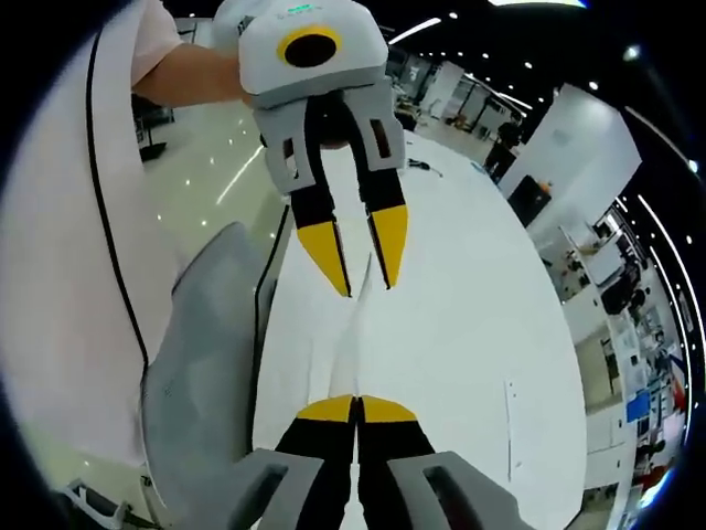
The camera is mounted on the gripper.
Checking: how far is the point at <359, 237> from my camera right now?
=> 594mm
please estimate depth for the point at <201, 293>
=> 287mm
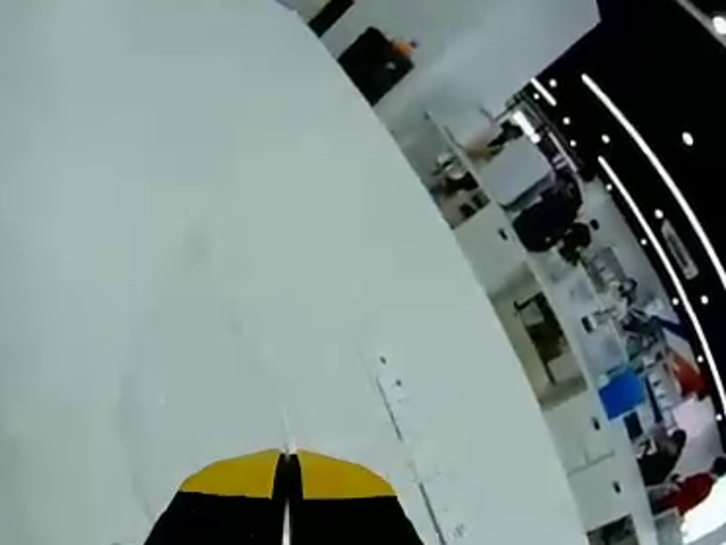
Checking: how far is the point at <494, 158> from my camera right now?
=> 2506mm
please estimate depth for the point at <451, 451>
=> 505mm
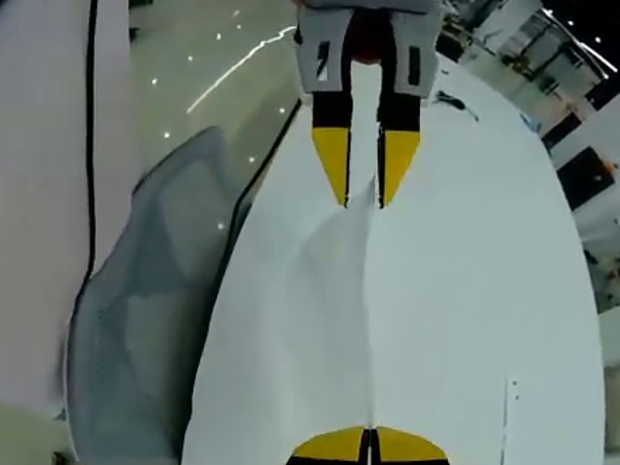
Checking: how far is the point at <175, 398> from my camera right now?
=> 311mm
please estimate depth for the point at <454, 100>
=> 984mm
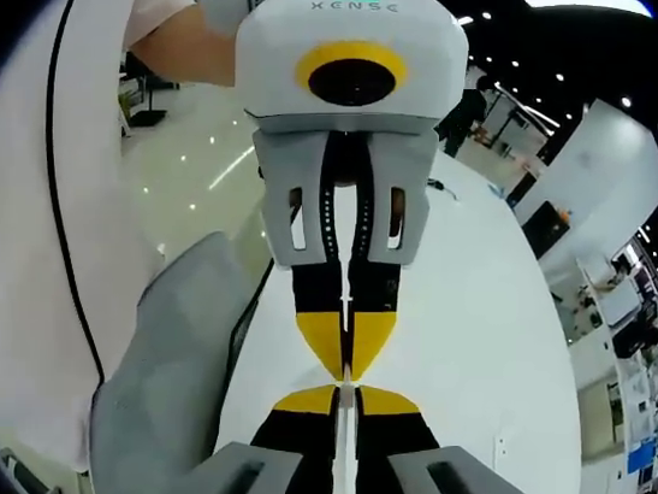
Checking: how far is the point at <196, 350> from my camera right now?
=> 305mm
please estimate depth for the point at <532, 184>
=> 2474mm
